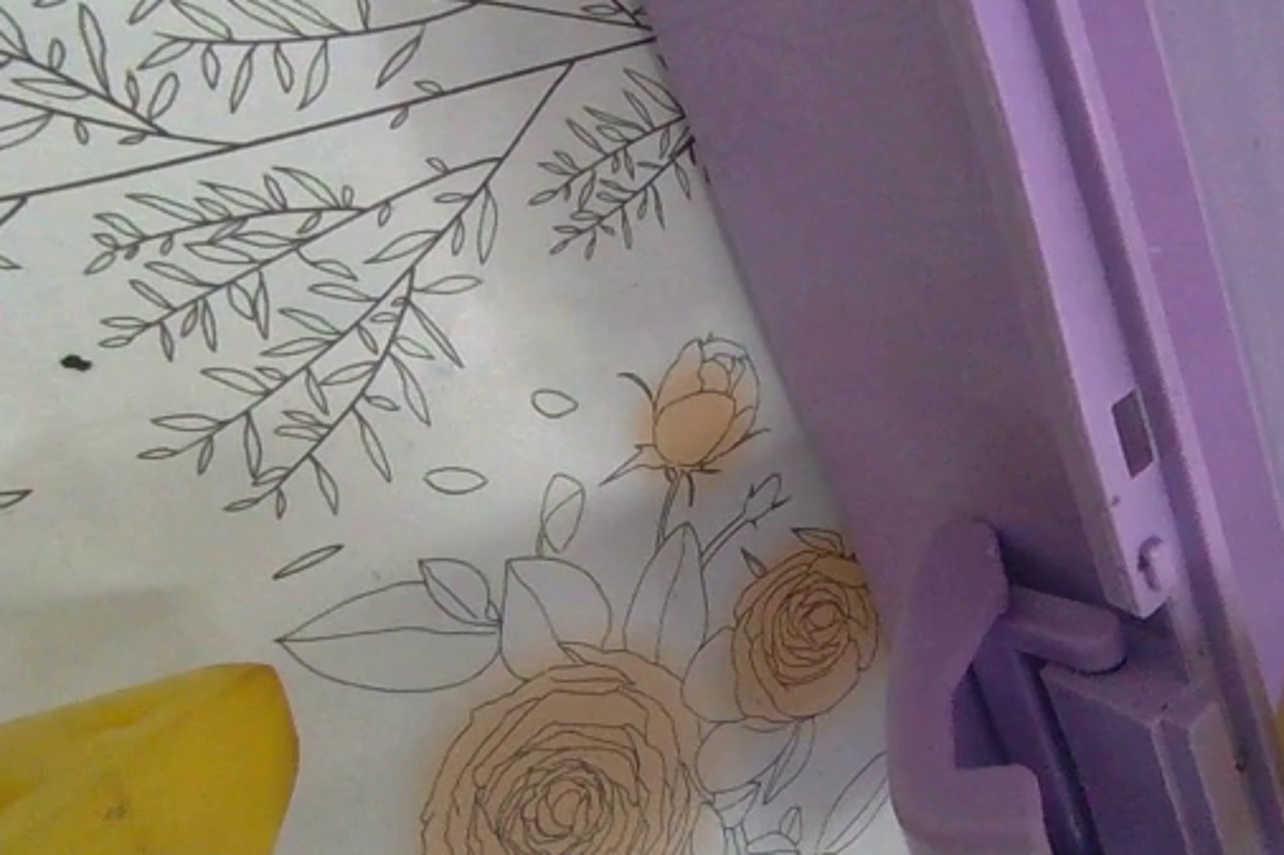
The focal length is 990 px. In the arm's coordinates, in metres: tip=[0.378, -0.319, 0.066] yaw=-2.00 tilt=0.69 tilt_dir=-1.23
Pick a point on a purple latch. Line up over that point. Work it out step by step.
Purple latch: pixel (998, 734)
Where the gripper would land: (783, 703)
Offset right in the image ≈ 0.019 m
Offset up in the image ≈ -0.005 m
Image right, in the arm's axes = (cos(yaw), sin(yaw)) = (cos(-2.00), sin(-2.00)) = (-0.416, -0.909)
Image up, in the arm's axes = (-sin(yaw), cos(yaw)) = (0.909, -0.416)
Move = offset right × image right + offset up × image up = 0.019 × (-0.416, -0.909) + (-0.005) × (0.909, -0.416) = (-0.012, -0.015) m
New position = tip + move = (0.378, -0.319) + (-0.012, -0.015) = (0.366, -0.334) m
Distance to move = √((-0.012)² + (-0.015)²) = 0.019 m
Lined up to begin with (within 0.02 m)? 0.019 < 0.02, so yes
